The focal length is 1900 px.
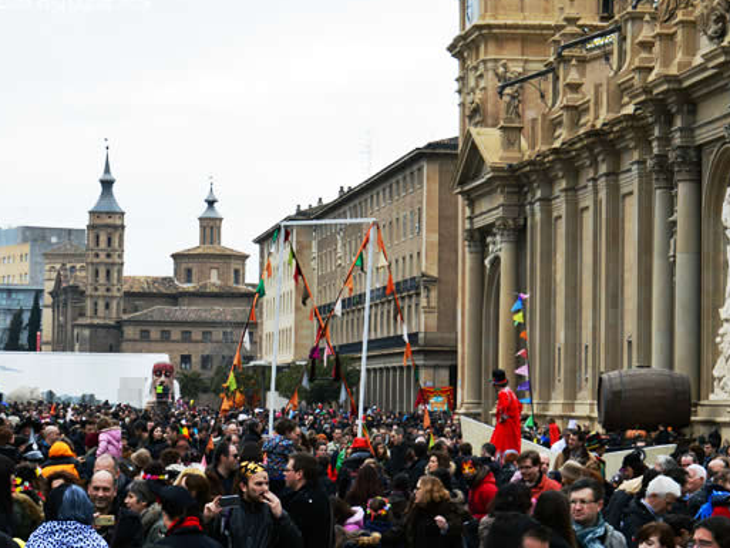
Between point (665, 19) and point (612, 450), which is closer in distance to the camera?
point (612, 450)

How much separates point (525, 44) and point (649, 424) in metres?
30.7

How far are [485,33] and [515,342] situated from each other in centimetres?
1255

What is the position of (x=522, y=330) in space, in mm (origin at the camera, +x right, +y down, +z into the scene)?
(3846, 1386, 46194)

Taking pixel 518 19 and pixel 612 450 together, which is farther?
pixel 518 19

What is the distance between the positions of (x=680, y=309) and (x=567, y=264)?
12.0 meters

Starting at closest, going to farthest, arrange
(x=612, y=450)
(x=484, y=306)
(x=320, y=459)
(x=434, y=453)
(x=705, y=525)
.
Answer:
(x=705, y=525)
(x=434, y=453)
(x=320, y=459)
(x=612, y=450)
(x=484, y=306)

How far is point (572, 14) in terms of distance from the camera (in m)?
57.6

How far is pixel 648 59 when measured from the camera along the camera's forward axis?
149 ft

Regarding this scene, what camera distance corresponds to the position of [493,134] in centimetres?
6236

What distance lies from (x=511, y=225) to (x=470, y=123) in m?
6.75

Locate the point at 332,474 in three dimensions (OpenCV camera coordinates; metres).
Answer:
(-0.43, 2.64, 25.01)

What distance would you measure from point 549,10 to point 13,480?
55046 mm

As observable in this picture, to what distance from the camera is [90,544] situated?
9.92 m

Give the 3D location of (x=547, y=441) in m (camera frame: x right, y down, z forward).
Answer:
(3.90, 3.60, 40.66)

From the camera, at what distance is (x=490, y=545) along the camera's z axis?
7.64 meters

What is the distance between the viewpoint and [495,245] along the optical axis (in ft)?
203

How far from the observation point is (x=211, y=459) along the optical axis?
57.5 ft

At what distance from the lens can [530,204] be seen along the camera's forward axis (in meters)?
58.7

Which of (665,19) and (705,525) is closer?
(705,525)

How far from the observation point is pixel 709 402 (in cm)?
3967

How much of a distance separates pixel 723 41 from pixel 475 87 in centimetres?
2848

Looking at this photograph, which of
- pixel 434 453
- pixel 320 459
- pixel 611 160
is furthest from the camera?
pixel 611 160
